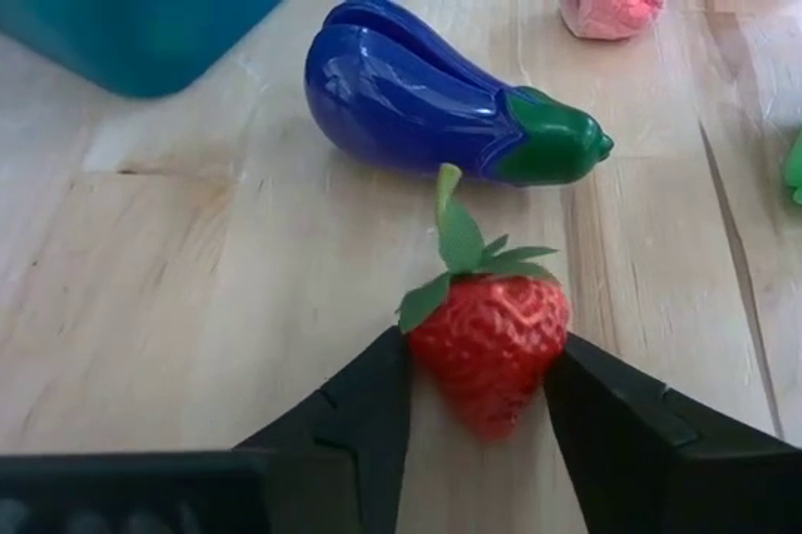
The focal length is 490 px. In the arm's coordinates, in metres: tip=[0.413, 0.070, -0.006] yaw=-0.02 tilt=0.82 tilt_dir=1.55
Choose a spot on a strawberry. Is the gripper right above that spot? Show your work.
Strawberry: at (489, 340)
Where the gripper would land: (489, 347)
Offset right in the image ≈ -0.002 m
Offset up in the image ≈ -0.005 m
Image right, in the arm's axes = (cos(yaw), sin(yaw)) = (cos(-0.02), sin(-0.02)) = (1.000, -0.020)
Image up, in the arm's axes = (-sin(yaw), cos(yaw)) = (0.020, 1.000)
Move = offset right × image right + offset up × image up = -0.002 × (1.000, -0.020) + (-0.005) × (0.020, 1.000) = (-0.002, -0.005) m
Goal = tip + move = (0.413, 0.070) + (-0.002, -0.005) = (0.411, 0.065) m
Distance to move = √((-0.002)² + (-0.005)²) = 0.005 m
Lined up (within 0.02 m)? 0.005 < 0.02, so yes
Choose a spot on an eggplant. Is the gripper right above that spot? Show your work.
Eggplant: at (444, 114)
Where the gripper would land: (489, 347)
Offset right in the image ≈ -0.010 m
Offset up in the image ≈ 0.047 m
Image right, in the arm's axes = (cos(yaw), sin(yaw)) = (cos(-0.02), sin(-0.02)) = (1.000, -0.020)
Image up, in the arm's axes = (-sin(yaw), cos(yaw)) = (0.020, 1.000)
Move = offset right × image right + offset up × image up = -0.010 × (1.000, -0.020) + 0.047 × (0.020, 1.000) = (-0.009, 0.047) m
Goal = tip + move = (0.413, 0.070) + (-0.009, 0.047) = (0.404, 0.117) m
Distance to move = √((-0.009)² + 0.047²) = 0.048 m
Lined up (within 0.02 m)? 0.048 ≥ 0.02, so no
